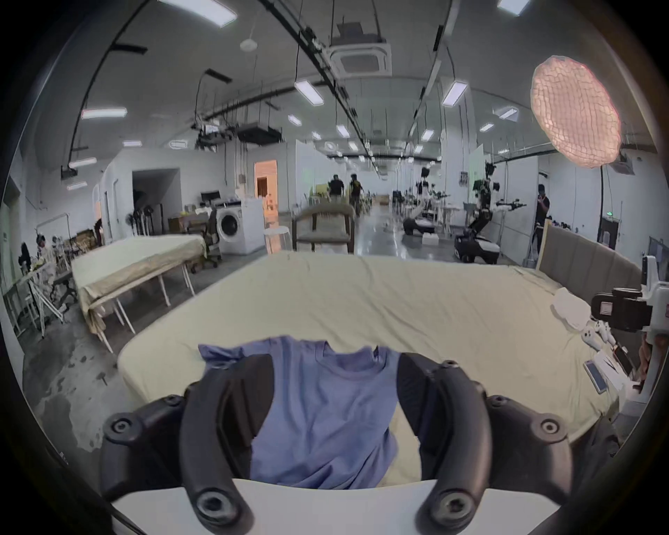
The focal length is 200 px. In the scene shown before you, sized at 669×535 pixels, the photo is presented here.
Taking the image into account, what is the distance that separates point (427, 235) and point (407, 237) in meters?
0.616

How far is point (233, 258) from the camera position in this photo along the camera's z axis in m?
2.684

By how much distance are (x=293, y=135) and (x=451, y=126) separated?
236.41 inches

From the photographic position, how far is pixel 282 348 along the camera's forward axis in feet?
1.520

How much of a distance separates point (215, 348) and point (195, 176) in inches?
313.93

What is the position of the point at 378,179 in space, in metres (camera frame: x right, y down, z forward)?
(1.730, -3.539, 7.316)

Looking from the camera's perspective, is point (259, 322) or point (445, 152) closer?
point (259, 322)

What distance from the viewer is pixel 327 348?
0.478 m

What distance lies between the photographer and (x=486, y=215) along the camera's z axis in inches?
89.62

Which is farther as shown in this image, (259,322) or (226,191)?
(226,191)

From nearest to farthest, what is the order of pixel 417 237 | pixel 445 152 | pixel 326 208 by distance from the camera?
pixel 326 208 → pixel 417 237 → pixel 445 152

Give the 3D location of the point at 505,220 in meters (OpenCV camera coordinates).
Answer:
(3.132, -0.870, 2.670)

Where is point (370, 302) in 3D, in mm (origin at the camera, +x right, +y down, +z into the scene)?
(127, 125, 698)

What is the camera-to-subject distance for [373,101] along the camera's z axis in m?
5.766

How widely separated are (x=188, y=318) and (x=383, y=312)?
69.2 centimetres

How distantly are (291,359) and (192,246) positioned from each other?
1.485 meters

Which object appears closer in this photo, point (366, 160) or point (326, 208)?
point (326, 208)

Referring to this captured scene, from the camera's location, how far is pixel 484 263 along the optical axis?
2.363m

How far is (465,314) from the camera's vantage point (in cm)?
59.3

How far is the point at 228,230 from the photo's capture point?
2774 mm

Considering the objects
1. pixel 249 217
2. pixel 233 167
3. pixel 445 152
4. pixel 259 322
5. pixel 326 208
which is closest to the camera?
pixel 259 322

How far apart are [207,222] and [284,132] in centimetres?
667.4

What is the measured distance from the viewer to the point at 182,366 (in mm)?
369
